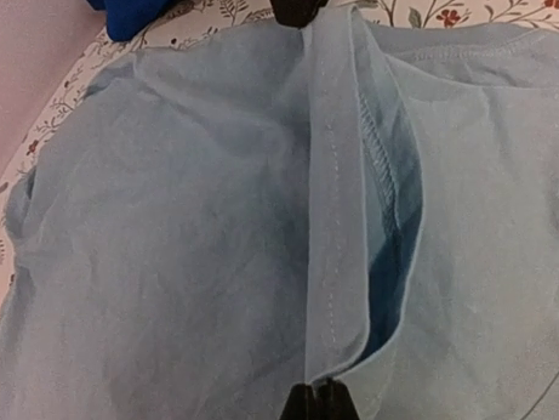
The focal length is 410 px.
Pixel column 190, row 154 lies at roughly 26.5 centimeters from the camera.
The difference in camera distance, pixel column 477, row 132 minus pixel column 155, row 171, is -8.9 centimeters.
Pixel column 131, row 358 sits 22.0 centimeters from the camera.
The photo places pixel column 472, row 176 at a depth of 17.7 centimeters.
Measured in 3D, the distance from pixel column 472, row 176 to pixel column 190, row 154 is 17.3 centimeters.
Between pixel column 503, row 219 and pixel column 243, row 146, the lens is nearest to pixel column 503, row 219.
